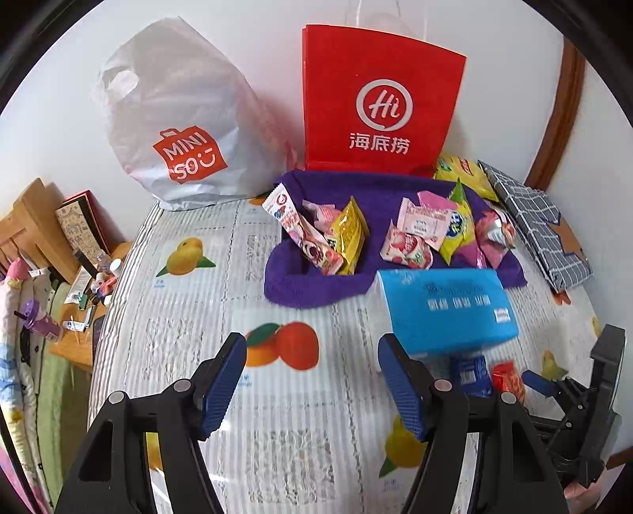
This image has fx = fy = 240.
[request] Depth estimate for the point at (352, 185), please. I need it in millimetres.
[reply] About 372 mm
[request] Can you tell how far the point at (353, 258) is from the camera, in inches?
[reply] About 10 in
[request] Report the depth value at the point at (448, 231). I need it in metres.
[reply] About 0.27 m
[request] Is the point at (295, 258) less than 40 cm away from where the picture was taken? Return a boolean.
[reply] True
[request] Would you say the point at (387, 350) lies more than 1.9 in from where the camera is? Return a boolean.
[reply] True
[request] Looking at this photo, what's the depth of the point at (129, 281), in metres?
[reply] About 0.27 m
